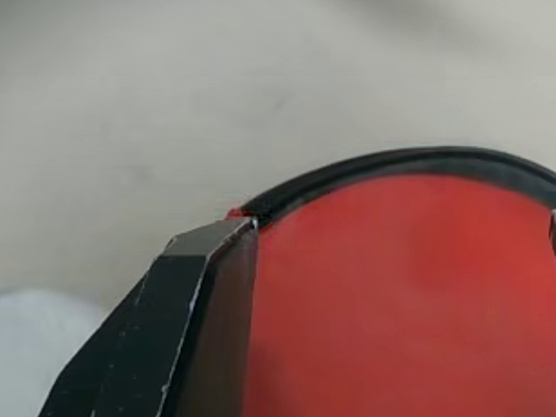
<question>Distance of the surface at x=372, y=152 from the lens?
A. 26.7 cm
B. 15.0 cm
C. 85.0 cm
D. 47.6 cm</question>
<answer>A</answer>
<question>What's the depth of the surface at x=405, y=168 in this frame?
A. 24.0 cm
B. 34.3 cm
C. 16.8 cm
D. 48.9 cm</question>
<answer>A</answer>
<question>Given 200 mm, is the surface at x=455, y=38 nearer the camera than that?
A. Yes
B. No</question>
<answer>B</answer>
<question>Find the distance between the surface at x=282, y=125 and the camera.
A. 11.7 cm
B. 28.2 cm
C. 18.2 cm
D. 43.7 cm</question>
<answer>B</answer>
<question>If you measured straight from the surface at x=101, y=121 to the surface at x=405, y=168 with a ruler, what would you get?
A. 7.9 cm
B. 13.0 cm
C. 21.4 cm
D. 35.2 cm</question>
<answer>B</answer>
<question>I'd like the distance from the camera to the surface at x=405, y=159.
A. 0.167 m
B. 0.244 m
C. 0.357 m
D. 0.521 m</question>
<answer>B</answer>
